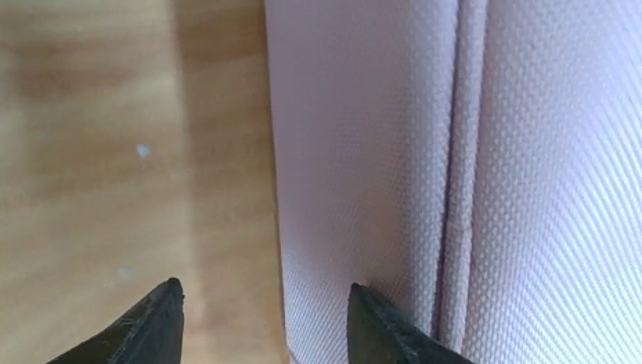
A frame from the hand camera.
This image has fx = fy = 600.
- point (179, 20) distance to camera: 0.170 m
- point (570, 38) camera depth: 0.111 m
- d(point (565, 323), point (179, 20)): 0.126 m
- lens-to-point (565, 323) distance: 0.127 m
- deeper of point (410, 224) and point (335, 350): Point (335, 350)
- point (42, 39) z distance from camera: 0.156 m
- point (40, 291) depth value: 0.175 m
